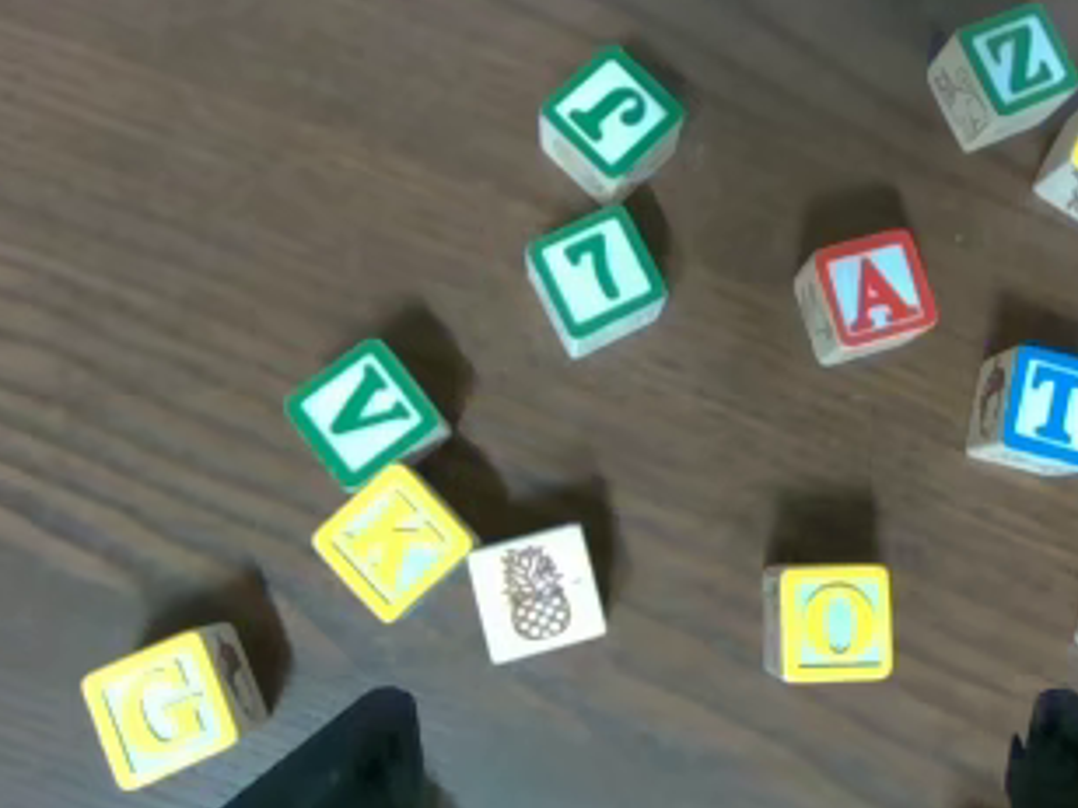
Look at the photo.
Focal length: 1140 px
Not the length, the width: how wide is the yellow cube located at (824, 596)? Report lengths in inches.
1.3in.
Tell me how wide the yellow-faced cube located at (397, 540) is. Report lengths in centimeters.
3.1cm.
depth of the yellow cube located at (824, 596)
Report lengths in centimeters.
30.3cm.
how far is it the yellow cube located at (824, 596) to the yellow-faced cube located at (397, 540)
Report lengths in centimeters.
11.2cm.
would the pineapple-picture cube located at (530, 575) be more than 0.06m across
No.
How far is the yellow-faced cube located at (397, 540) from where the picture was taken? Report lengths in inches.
11.5in.
